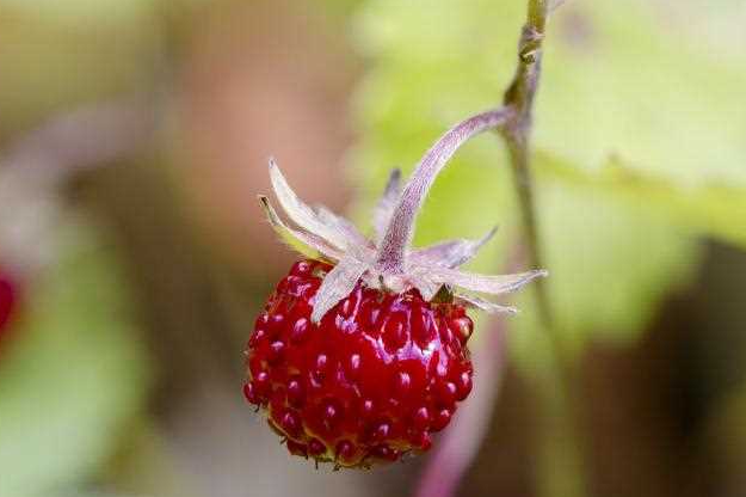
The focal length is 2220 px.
The camera is separated from the point at (110, 202) by 20.5 cm.
Along the camera's viewing axis, the star-shaped calyx near (392, 235) is 10.6 cm out.
The wild strawberry near (368, 324) sits 10.7 cm from the camera.
Measured point to point, the blurred leaf near (655, 118) and the wild strawberry near (368, 324) are 4.5 cm apart.
In camera coordinates, the blurred leaf near (655, 118) has a depth of 14.6 cm.
Depth-wise, the point at (195, 442) exceeds the point at (612, 74) by 4.4 cm.
